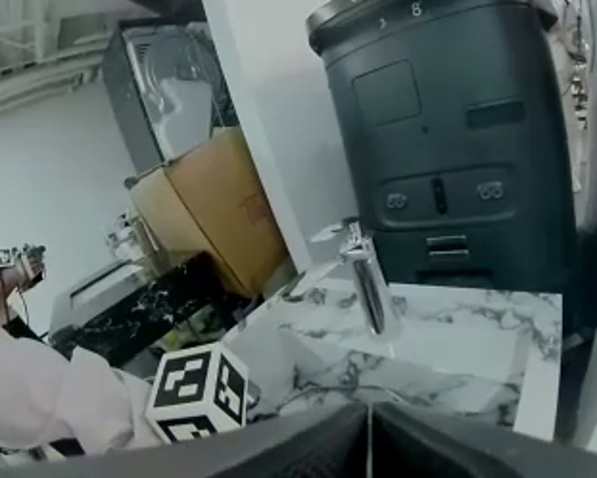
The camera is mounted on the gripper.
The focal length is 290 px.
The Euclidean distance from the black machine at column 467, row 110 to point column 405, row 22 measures 22.8 centimetres.
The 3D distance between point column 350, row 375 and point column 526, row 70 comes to 65.9 centimetres.
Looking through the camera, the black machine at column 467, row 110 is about 50.0 centimetres away.
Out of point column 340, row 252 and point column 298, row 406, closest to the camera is point column 340, row 252.
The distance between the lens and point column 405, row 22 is 50.3 centimetres.
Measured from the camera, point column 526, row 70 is 41.4 centimetres away.
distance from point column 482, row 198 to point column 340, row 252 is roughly 42.3 centimetres
